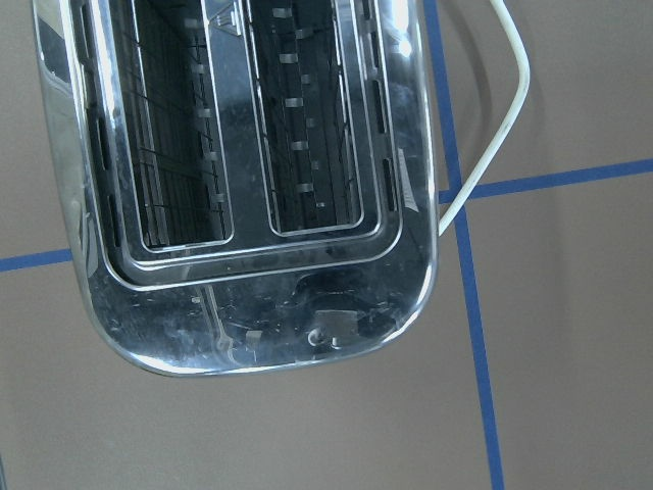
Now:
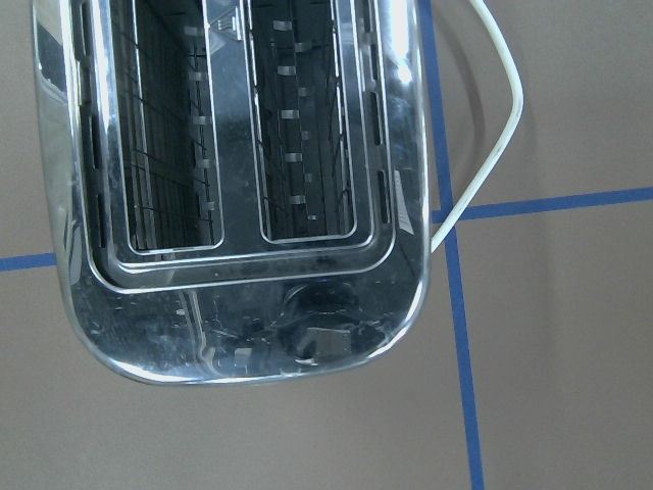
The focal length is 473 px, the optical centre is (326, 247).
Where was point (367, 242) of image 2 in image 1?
[375, 231]
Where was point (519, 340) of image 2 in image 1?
[532, 316]
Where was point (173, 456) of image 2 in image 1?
[197, 440]
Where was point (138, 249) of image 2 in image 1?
[151, 246]
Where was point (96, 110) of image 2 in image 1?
[102, 112]
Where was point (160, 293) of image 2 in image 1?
[175, 289]
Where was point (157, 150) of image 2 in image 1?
[164, 146]
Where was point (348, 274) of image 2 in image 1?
[357, 263]
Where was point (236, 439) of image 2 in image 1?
[256, 422]
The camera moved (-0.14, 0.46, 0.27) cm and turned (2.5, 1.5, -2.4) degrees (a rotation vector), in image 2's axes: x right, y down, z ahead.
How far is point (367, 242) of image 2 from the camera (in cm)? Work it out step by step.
Match in image 1: (375, 231)
Lens distortion: small
Corrected for the turn = (375, 231) rotated by (-2.5, -1.5, 2.4) degrees = (363, 253)
Shift in y = 253 - 242 = 11 px
Pixels from centre = 253 - 247 = 6 px
Depth = (focal length × move down - pixels from centre × move ahead) / shift = (473 × 0.46 - 6 × 0.27) / 11 = (217.58 - 1.62) / 11 = 215.96 / 11 = 19.6 cm
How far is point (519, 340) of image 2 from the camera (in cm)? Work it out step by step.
Match in image 1: (532, 316)
Lens distortion: small
Corrected for the turn = (532, 316) rotated by (-2.5, -1.5, 2.4) degrees = (515, 345)
Shift in y = 345 - 340 = 5 px, too small to triangulate
Depth by eye ≈ 36.8 cm
